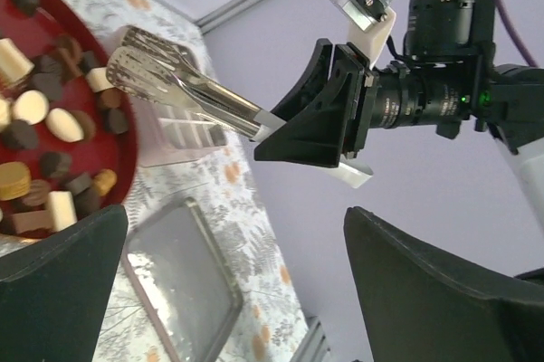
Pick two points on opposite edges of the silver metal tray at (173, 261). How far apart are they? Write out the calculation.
Real size ≈ 19.2 cm
Edge pixels: (151, 218), (219, 353)
Apparent size = √((219 - 151)² + (353 - 218)²) = 151 px
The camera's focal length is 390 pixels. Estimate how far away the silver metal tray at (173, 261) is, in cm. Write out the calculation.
Distance from the camera = focal length × real size / apparent size = 390 × 19.2 / 151 = 49.6 cm
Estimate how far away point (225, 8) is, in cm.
91.9
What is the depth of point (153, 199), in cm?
50.2
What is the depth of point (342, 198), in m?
0.843
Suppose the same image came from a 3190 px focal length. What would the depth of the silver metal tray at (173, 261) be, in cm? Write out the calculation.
Distance from the camera = focal length × real size / apparent size = 3190 × 19.2 / 151 = 405.6 cm
